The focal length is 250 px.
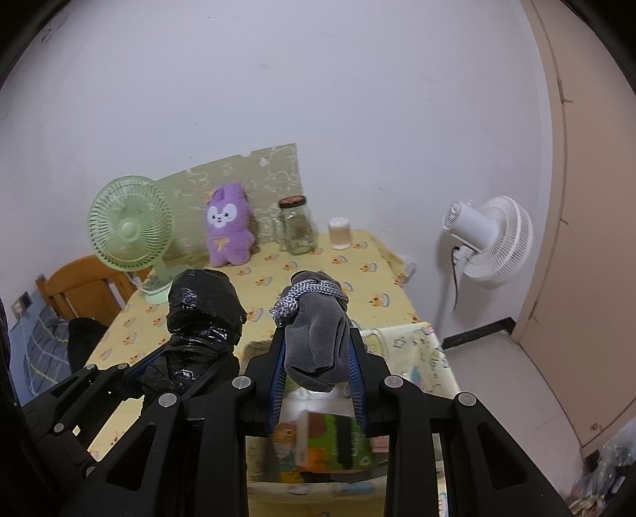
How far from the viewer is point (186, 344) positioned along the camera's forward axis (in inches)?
4.85

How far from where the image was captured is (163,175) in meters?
0.603

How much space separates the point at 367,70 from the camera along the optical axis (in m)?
0.499

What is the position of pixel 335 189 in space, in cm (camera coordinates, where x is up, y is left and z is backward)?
(24.6, -5.6, -68.0)

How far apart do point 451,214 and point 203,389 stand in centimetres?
70.9

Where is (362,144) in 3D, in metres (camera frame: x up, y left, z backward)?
(0.368, -0.132, -0.616)

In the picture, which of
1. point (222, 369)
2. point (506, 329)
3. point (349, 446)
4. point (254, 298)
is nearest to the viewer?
point (222, 369)

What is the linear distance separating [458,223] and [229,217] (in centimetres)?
61.3

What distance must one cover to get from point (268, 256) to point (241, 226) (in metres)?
0.110

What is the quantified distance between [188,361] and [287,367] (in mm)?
65

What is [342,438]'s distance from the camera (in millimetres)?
181

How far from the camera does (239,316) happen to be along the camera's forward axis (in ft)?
0.475

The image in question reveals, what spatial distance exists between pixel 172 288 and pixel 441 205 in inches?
31.91

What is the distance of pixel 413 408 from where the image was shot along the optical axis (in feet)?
0.206

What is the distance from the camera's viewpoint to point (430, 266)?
0.838 m

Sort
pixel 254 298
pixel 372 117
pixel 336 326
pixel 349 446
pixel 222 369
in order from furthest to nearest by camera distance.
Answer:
1. pixel 372 117
2. pixel 254 298
3. pixel 349 446
4. pixel 222 369
5. pixel 336 326

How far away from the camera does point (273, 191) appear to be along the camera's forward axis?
0.673 m

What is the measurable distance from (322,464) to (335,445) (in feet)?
0.071

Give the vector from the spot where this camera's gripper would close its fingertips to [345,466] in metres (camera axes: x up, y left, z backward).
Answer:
(-0.132, -0.025, -0.037)

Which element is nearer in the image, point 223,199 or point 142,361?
point 142,361

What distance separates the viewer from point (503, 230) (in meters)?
0.528

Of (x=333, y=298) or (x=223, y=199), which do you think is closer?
(x=333, y=298)

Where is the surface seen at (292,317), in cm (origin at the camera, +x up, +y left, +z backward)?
(-2.0, 1.1, -11.0)

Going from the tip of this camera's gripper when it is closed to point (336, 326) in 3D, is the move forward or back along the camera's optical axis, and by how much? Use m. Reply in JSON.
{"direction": "back", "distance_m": 0.029}

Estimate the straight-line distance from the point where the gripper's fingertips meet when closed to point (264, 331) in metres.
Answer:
0.301

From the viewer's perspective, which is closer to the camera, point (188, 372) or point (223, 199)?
point (188, 372)

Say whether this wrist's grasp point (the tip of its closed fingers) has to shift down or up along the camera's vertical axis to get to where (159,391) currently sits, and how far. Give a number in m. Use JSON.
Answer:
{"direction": "down", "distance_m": 0.025}
